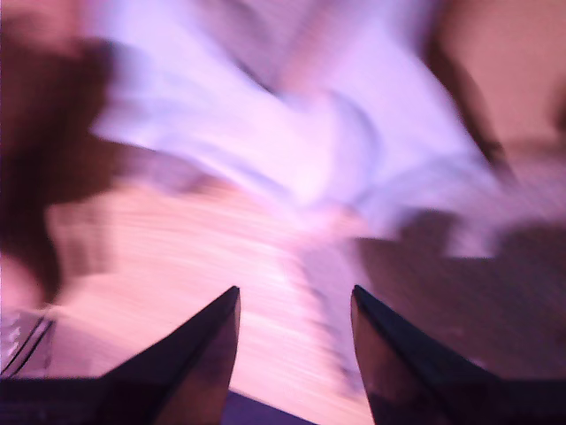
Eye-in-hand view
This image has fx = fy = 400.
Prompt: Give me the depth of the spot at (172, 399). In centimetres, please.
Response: about 8 centimetres

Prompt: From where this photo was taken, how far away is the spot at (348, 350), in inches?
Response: about 9 inches

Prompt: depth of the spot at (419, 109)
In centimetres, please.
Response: about 21 centimetres

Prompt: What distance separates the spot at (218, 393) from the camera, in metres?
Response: about 0.11 metres

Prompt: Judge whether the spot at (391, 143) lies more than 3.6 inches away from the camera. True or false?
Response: true

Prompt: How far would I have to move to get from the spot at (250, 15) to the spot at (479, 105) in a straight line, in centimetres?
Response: about 15 centimetres

